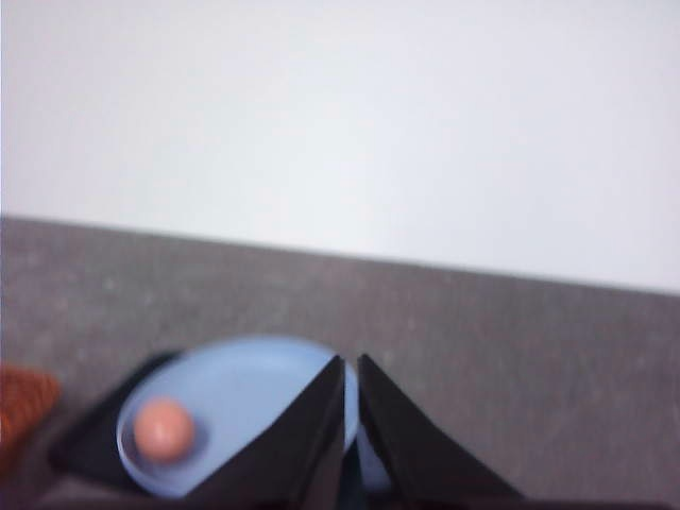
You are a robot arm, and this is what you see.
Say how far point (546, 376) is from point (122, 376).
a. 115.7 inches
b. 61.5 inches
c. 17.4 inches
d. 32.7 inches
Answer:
c
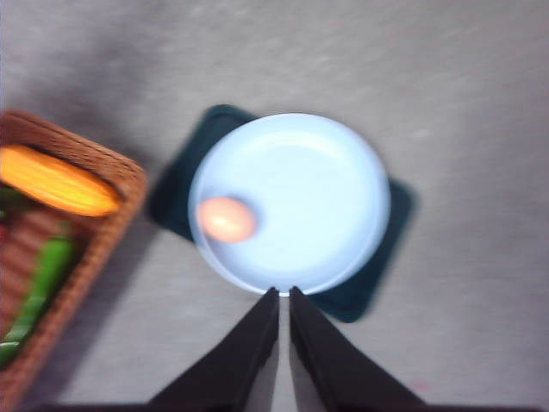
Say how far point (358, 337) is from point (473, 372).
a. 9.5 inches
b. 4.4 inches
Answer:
b
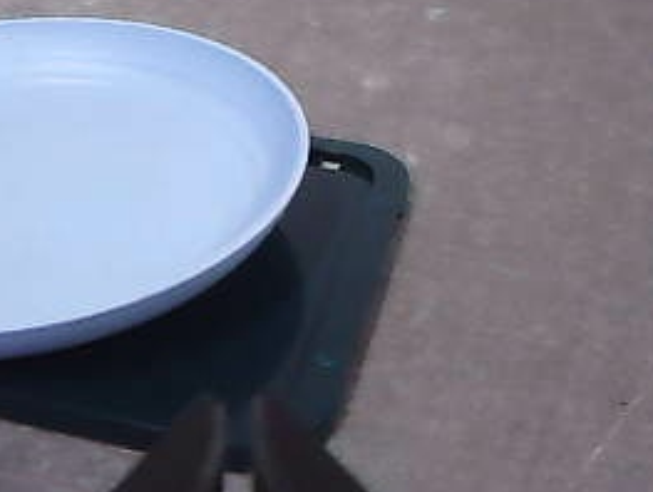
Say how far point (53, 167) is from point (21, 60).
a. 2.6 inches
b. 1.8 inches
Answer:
a
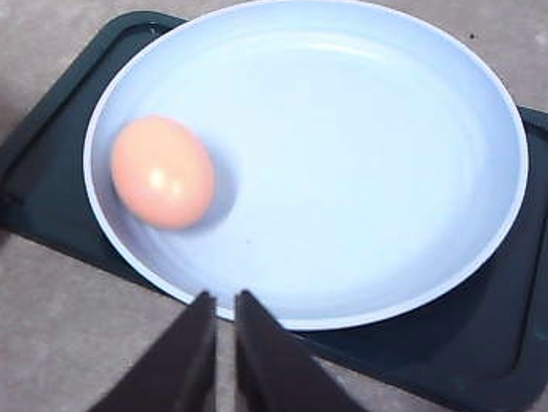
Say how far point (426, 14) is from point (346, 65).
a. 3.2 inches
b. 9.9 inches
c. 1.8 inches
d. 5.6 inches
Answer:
a
